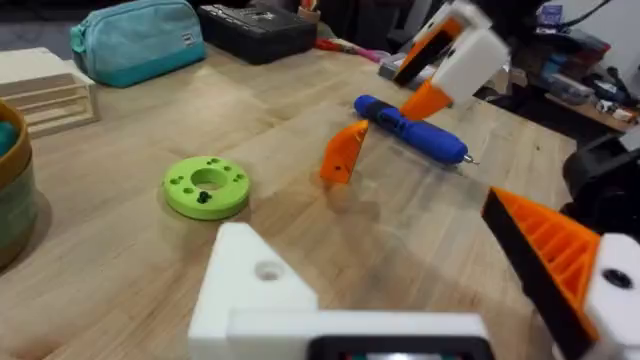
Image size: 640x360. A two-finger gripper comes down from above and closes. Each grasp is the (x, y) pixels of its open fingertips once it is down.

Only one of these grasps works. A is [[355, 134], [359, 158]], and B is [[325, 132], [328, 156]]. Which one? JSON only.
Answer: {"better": "A", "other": "slips"}

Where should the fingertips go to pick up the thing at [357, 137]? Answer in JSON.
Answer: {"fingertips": [[317, 134], [375, 151]]}

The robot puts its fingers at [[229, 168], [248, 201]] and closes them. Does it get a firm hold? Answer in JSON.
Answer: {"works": false, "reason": "finger_hits_object"}

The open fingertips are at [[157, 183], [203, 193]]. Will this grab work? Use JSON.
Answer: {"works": true}

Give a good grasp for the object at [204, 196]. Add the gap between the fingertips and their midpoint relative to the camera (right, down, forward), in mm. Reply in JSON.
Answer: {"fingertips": [[153, 194], [206, 189]], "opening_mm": 54, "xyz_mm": [-144, 8, 386]}

